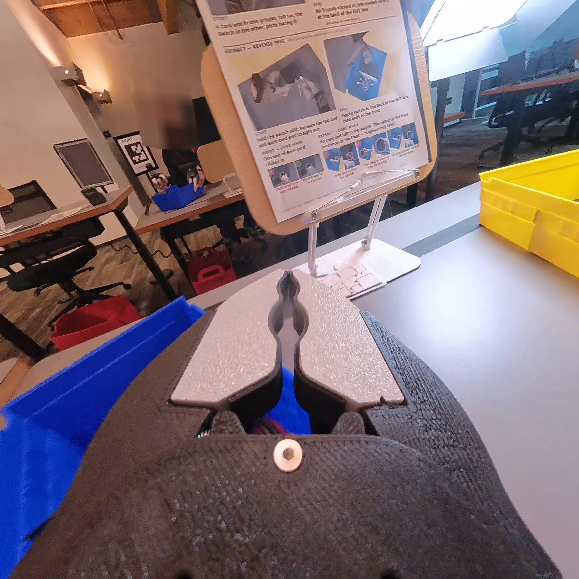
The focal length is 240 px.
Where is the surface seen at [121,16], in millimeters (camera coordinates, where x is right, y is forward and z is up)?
(-3111, 4487, 5044)

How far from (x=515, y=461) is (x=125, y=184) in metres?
5.247

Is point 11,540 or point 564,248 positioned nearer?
point 11,540

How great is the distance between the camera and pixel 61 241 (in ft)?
4.337

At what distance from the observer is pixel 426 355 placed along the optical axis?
0.994 feet

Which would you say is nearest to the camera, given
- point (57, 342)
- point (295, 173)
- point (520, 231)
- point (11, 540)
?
point (11, 540)

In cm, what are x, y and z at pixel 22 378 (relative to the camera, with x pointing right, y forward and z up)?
(-49.4, 45.0, -16.4)

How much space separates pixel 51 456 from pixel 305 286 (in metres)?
0.342

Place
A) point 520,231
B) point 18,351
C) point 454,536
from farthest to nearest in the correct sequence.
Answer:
1. point 18,351
2. point 520,231
3. point 454,536

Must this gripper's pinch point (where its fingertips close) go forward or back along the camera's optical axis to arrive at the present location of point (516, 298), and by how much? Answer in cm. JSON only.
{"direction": "forward", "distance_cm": 19.8}

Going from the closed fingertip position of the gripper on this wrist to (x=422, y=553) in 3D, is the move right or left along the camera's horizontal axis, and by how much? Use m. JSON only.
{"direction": "right", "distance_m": 0.021}

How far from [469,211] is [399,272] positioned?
304mm

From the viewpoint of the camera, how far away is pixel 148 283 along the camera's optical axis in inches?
96.38

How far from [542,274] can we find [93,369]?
2.093 ft

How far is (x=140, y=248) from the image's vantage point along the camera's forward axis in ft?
5.684

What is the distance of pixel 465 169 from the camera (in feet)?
9.495

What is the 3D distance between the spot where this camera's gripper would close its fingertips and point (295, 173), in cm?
23.8

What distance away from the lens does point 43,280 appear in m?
1.777

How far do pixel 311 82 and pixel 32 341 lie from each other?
2476mm

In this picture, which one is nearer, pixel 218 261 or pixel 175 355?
pixel 175 355

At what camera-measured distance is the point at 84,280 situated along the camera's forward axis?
291.0 cm

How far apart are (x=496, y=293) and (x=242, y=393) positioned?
1.420ft

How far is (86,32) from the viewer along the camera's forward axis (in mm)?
4487

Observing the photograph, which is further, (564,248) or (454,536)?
(564,248)

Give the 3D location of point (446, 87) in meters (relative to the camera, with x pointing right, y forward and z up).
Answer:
(0.396, 0.615, 0.510)

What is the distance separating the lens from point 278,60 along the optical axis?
300mm

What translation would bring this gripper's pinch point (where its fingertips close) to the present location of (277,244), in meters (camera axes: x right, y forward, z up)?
(-0.114, 2.241, 0.434)
